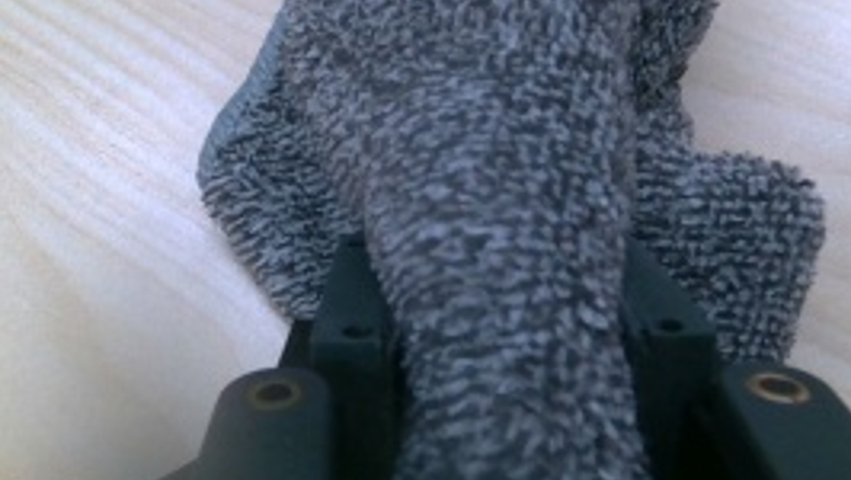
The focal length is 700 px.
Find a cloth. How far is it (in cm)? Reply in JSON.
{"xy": [497, 177], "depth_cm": 7.9}
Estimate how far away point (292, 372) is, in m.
0.074
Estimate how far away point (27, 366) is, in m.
0.123
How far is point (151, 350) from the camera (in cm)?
12.4
